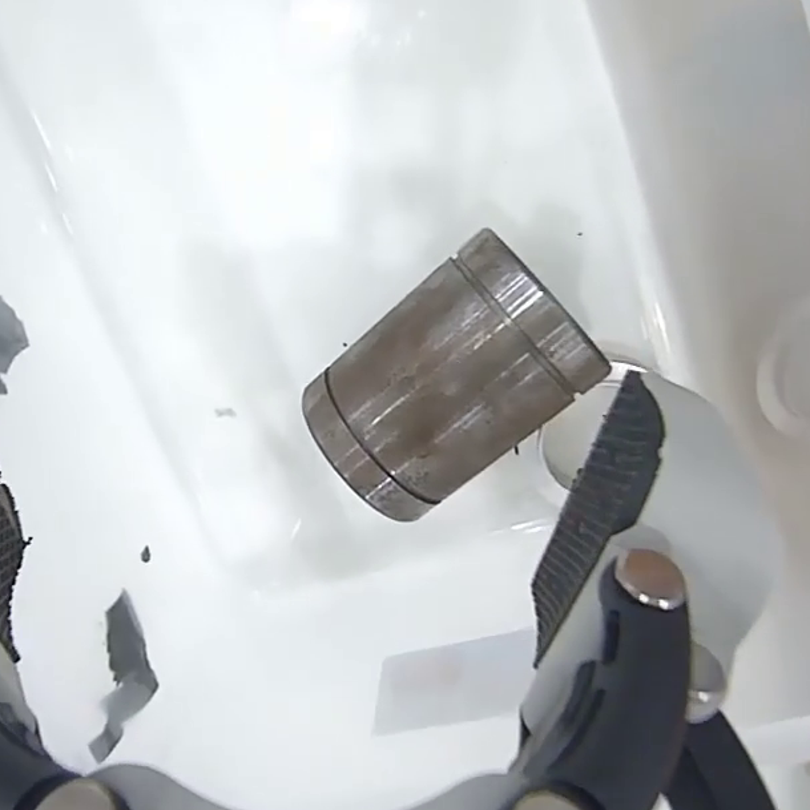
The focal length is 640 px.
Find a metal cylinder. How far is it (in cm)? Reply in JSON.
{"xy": [452, 375], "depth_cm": 15.8}
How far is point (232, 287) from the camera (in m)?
0.216
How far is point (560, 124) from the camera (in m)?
0.180
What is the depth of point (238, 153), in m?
0.203
